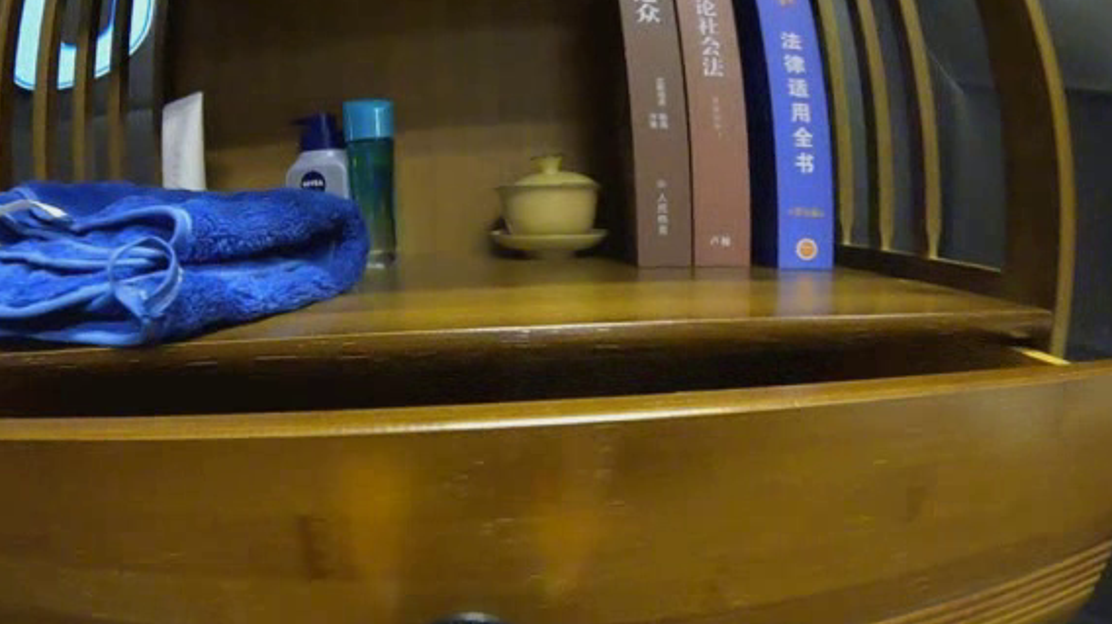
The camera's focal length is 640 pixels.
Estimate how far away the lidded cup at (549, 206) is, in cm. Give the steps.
Actual span ≈ 6.8 cm
Edge pixels: (500, 206), (596, 206)
Span in the image = 596 - 500 = 96 px
Depth = focal length × actual span / span in the image = 640 × 6.8 / 96 = 45.3 cm
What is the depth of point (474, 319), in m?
0.220
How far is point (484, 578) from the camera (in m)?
0.138
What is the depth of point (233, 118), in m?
0.484
